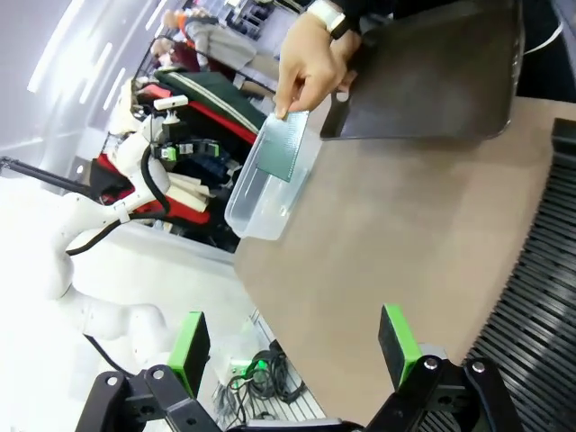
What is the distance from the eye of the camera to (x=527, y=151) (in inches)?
13.55

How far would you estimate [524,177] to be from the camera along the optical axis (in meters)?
0.343

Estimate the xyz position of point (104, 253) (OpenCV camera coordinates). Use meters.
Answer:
(-1.067, 0.175, 1.677)

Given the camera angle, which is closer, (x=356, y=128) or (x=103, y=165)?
(x=356, y=128)

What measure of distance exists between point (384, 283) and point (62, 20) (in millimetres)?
3607

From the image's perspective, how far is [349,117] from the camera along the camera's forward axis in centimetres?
59.9

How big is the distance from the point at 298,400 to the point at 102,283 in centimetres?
144.3

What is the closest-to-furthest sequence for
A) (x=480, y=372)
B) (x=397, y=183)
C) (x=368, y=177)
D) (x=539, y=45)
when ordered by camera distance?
(x=480, y=372) < (x=539, y=45) < (x=397, y=183) < (x=368, y=177)

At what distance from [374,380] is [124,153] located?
0.756 m

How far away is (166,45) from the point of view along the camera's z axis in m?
3.017

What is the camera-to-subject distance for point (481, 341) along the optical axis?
0.312 m

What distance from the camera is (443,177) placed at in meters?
0.462

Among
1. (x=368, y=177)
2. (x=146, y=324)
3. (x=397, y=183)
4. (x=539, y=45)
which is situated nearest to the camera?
(x=539, y=45)

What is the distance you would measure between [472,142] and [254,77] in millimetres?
3186

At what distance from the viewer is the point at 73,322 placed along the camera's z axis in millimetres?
700

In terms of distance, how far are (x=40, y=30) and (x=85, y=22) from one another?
1.162 meters

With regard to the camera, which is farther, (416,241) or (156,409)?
(416,241)

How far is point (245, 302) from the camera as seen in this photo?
217.6 cm

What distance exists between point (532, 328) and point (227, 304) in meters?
1.997

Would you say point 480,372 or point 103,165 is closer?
point 480,372

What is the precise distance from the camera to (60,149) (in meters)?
4.074

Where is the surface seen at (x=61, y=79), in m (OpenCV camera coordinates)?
(-2.757, -1.739, 2.986)

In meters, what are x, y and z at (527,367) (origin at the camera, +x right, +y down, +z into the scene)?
(0.252, 0.153, 0.253)
